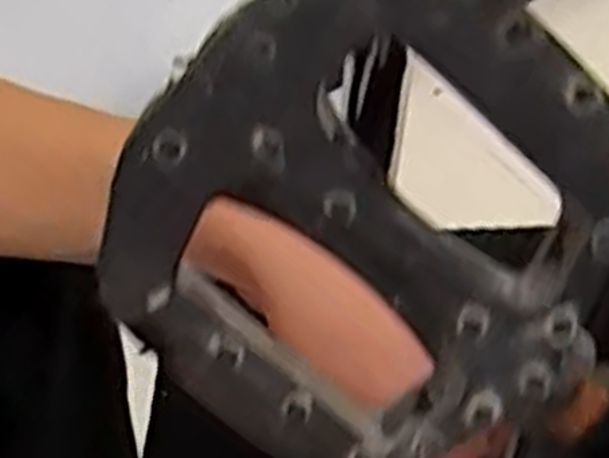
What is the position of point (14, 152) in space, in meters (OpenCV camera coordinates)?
(-0.098, -0.026, 0.371)

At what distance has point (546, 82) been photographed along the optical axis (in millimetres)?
189

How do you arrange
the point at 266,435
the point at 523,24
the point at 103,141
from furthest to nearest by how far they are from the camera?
the point at 103,141, the point at 266,435, the point at 523,24

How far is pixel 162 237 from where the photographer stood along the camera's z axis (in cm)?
18.9

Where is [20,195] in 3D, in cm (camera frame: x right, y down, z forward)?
(-9.5, -1.1, 36.9)

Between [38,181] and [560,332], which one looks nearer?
[560,332]

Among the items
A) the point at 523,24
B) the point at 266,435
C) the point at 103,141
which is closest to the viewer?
the point at 523,24

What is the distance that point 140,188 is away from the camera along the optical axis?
7.37 inches

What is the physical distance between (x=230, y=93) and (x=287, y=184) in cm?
1.8

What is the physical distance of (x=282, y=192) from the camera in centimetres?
18.8

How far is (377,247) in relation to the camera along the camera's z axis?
19.2 cm

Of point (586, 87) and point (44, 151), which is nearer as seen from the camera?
point (586, 87)

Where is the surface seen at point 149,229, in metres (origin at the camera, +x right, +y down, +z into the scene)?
(-0.027, 0.000, 0.189)

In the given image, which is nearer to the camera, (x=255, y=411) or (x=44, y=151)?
(x=255, y=411)

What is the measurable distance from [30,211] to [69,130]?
3.0 cm

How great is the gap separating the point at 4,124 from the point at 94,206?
4.5 centimetres

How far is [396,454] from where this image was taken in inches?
7.92

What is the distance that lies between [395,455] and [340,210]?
0.157 ft

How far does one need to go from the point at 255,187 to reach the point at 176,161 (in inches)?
0.56

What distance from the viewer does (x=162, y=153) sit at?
0.184 metres

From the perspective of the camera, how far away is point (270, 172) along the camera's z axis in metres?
0.186

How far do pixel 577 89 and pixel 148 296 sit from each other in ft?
0.274

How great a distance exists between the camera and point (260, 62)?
182mm
